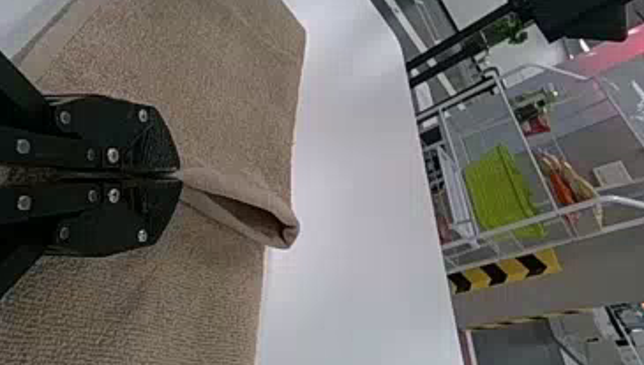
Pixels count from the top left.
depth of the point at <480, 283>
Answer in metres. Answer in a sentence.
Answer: I'd say 2.12 m.
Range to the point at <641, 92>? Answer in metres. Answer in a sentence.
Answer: I'd estimate 1.56 m.
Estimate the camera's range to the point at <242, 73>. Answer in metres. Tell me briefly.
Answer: 0.31 m or so.
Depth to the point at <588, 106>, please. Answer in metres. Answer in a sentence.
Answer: I'd estimate 2.07 m.
